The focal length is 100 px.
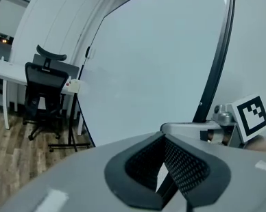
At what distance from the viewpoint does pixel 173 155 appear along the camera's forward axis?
0.302ft

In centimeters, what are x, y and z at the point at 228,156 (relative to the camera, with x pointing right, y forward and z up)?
(6.0, 5.0, -4.0)

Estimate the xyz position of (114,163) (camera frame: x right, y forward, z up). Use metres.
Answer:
(-0.014, 0.070, -0.039)

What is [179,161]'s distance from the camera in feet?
0.271

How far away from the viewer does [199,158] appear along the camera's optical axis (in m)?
0.060

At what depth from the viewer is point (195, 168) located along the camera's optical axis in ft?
0.207

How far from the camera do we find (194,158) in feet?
0.214

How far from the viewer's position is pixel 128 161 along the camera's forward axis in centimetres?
7.4

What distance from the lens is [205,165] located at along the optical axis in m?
0.053

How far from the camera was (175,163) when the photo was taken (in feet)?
0.296

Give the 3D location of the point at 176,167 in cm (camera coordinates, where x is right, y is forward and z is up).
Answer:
(3.7, 8.8, -6.0)

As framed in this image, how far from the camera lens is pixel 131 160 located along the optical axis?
0.253ft
